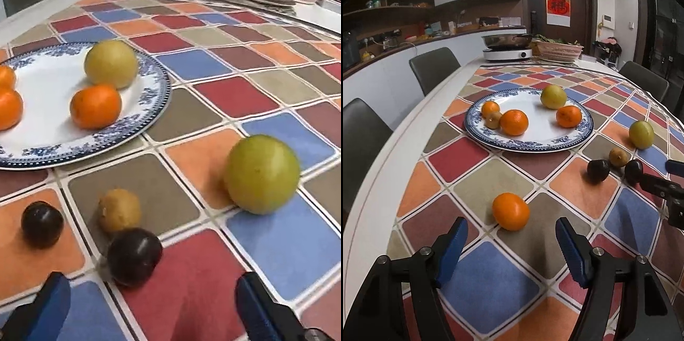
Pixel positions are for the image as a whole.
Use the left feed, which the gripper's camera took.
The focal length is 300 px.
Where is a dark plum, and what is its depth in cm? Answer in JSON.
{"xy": [134, 257], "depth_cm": 14.4}
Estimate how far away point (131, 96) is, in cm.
26.3
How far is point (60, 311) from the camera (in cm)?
10.5
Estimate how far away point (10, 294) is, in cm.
15.0
